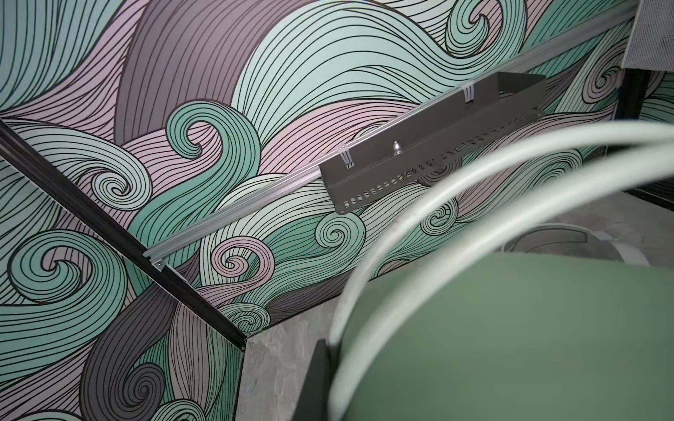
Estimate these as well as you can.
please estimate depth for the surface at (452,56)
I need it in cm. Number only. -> 48.1
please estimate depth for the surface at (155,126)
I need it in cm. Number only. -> 46.8
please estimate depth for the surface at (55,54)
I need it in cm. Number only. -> 39.7
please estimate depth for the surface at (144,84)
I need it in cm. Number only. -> 43.4
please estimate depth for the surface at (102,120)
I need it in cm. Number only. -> 45.2
